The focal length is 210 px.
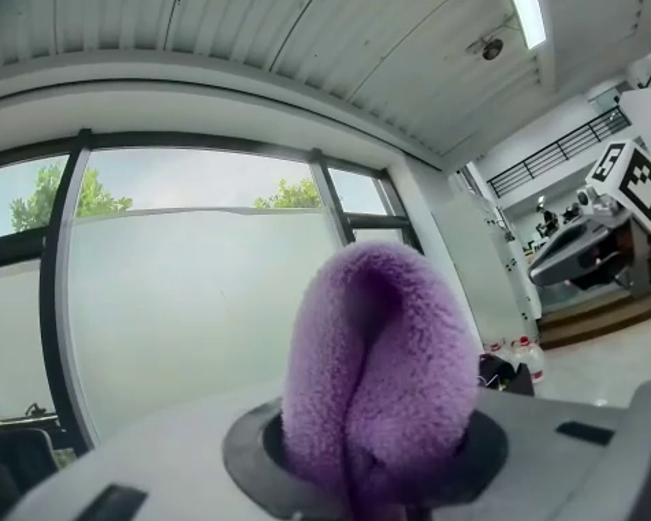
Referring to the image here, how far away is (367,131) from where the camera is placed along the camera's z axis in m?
1.858

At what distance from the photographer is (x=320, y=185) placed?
1710 mm

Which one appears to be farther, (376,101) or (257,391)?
(376,101)

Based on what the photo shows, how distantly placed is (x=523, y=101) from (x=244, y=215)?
3.578 meters

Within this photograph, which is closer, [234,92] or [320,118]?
[234,92]

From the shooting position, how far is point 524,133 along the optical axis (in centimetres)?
421.8

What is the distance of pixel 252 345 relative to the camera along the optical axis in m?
1.018

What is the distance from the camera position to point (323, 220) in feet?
5.315

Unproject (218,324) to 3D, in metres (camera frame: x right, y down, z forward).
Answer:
(-0.545, 0.317, 0.976)

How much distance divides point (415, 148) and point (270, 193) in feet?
6.501

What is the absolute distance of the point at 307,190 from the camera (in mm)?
1677

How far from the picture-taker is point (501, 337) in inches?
53.80

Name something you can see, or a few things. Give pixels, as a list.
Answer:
- cloth (376, 380)

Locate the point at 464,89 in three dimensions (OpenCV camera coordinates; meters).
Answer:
(1.464, -1.953, 1.589)

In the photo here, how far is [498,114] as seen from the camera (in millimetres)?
1929

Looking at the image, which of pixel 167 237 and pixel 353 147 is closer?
pixel 167 237

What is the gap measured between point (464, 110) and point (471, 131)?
25.00 inches

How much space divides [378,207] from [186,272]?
190.0 cm
